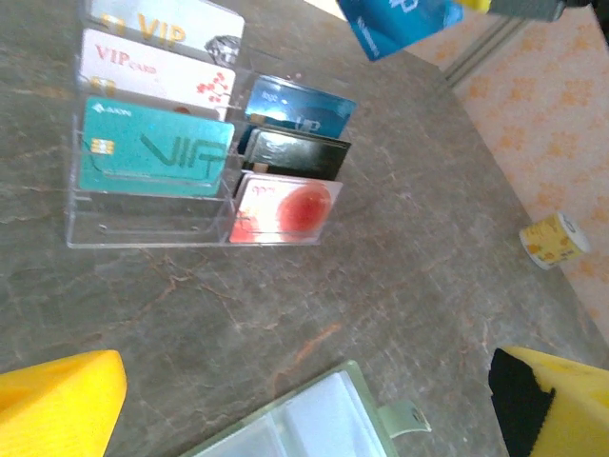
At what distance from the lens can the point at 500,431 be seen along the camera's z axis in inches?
13.68

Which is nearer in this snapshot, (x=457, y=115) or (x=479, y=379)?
(x=479, y=379)

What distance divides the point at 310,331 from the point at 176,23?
226 mm

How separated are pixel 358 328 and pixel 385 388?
2.01 inches

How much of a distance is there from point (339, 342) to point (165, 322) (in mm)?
136

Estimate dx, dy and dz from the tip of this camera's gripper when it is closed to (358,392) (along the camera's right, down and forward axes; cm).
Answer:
(4.2, 8.6, 18.3)

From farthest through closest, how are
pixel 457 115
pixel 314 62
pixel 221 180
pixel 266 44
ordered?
pixel 457 115 → pixel 314 62 → pixel 266 44 → pixel 221 180

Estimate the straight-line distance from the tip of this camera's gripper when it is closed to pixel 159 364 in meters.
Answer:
0.156

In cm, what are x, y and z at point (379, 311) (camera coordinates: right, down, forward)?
(7.2, 7.5, 33.9)

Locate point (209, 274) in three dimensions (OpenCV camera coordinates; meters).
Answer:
(-0.064, 0.032, 0.264)

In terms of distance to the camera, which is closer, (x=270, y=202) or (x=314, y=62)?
(x=270, y=202)

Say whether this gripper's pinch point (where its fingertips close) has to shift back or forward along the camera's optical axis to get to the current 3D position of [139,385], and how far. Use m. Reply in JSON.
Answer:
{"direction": "forward", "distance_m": 0.113}

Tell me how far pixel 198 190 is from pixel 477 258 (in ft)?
1.265

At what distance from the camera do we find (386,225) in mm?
412

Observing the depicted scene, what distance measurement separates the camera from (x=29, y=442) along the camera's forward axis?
0.213ft

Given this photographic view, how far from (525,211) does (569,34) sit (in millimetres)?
332

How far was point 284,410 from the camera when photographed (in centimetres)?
24.0

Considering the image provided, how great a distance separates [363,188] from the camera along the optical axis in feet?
1.387

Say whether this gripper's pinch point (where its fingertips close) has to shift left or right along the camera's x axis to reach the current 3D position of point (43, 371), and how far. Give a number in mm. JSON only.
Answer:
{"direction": "left", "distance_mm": 56}

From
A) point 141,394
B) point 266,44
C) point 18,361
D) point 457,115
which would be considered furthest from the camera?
point 457,115

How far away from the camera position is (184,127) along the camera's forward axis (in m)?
0.229

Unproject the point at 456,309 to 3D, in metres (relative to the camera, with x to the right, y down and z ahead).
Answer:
(0.170, 0.088, 0.406)

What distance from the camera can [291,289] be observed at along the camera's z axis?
11.68 inches

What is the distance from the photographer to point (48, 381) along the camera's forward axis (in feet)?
0.244

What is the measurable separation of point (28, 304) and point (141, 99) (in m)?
0.128

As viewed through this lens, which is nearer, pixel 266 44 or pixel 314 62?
pixel 266 44

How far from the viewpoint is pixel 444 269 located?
1.417 ft
